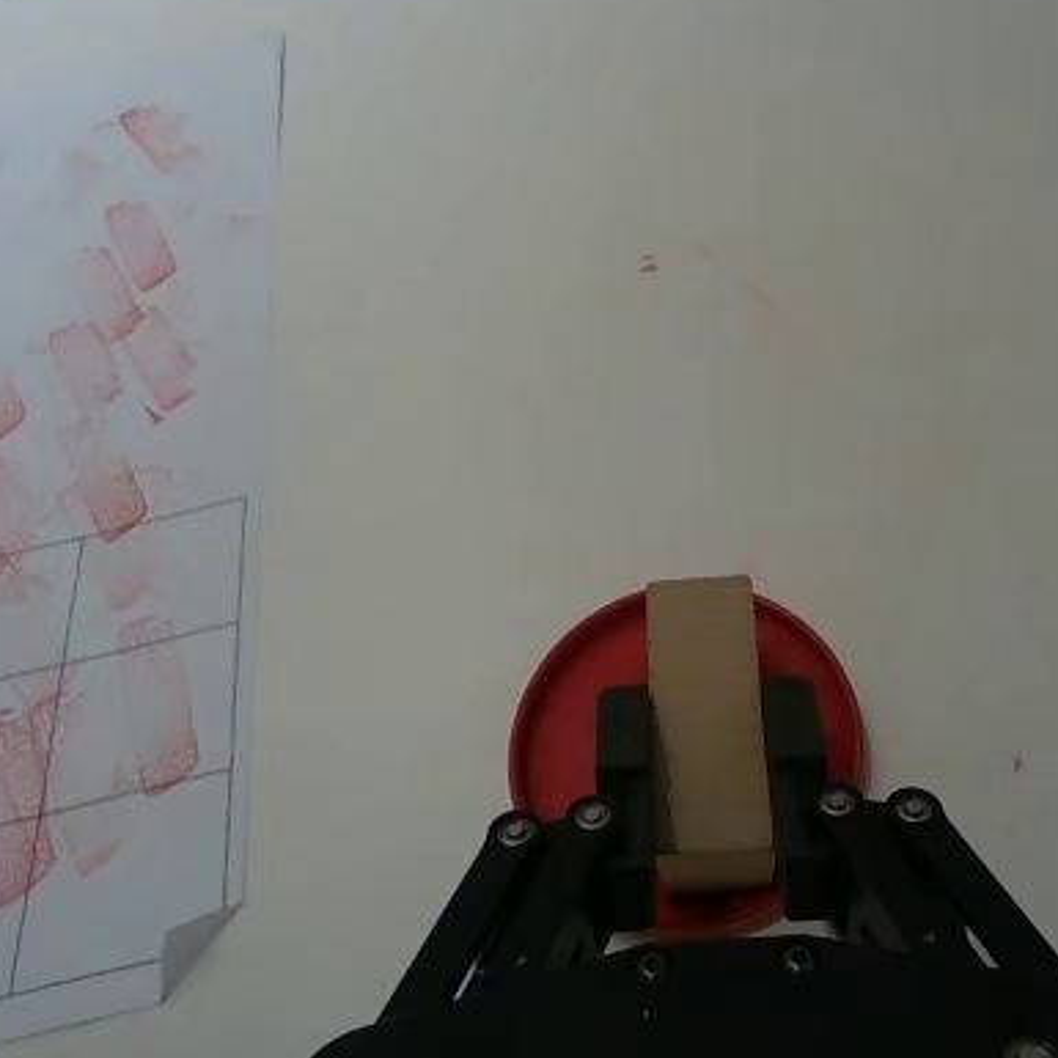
> depth of the stamp
(Unit: centimetres) Round it.
approximately 17 cm
> Length of the stamp (longest side) (centimetres)? Round it.
approximately 5 cm
